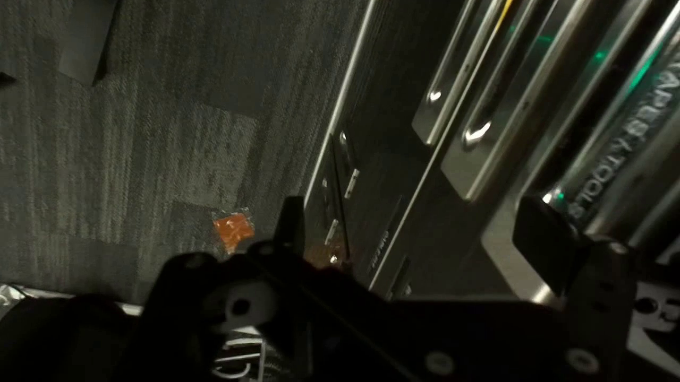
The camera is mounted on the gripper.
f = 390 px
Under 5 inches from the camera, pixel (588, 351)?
yes
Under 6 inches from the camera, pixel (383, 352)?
yes
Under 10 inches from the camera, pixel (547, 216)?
yes
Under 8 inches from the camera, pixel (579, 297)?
yes
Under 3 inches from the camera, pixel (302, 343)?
no
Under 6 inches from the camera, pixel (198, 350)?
yes
